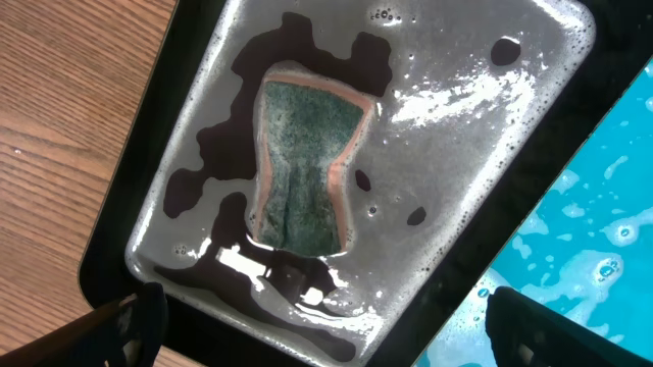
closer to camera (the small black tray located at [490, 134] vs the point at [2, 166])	the small black tray located at [490, 134]
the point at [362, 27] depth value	171mm
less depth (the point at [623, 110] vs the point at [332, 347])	the point at [623, 110]
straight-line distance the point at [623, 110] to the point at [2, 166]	371mm
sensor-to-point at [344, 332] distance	217mm
